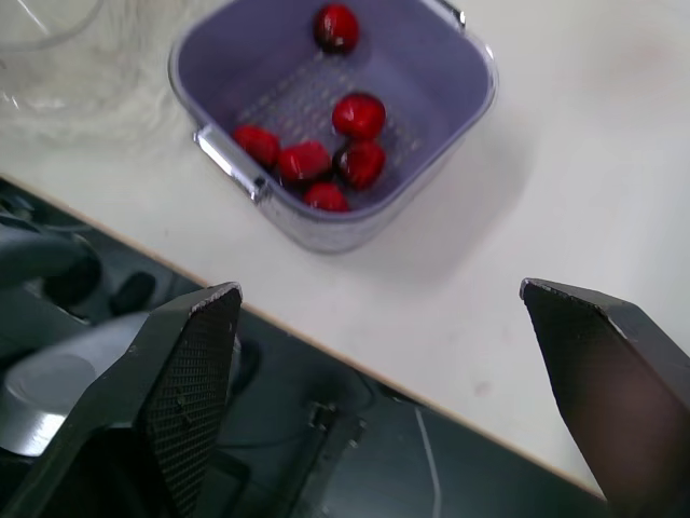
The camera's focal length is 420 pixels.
(1) What's the end-to-end length of the metal handle at [214, 142] (m)? Just the number.
Solution: 0.043
(2) In terms of depth, which comes first from the camera: the red cherry at [360, 112] or the metal handle at [214, 142]?
Solution: metal handle
(3) Would a 0.01 m slot accommodate the red cherry at [360, 112] widthwise?
Solution: no
